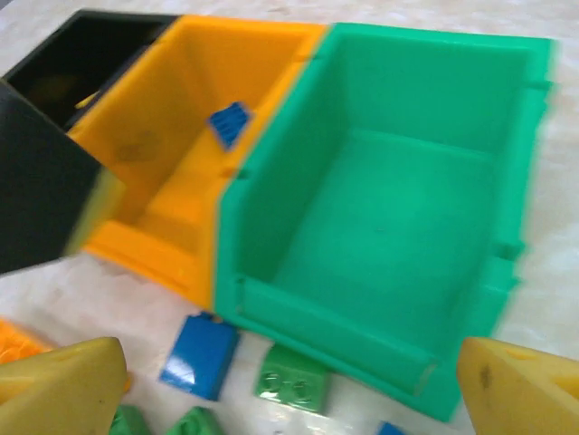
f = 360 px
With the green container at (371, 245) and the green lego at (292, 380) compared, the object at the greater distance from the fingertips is the green container.
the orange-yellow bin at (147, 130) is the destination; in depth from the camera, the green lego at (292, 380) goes farther
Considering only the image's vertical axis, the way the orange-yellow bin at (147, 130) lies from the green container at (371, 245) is up.
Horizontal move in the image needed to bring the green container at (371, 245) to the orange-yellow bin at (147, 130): left.
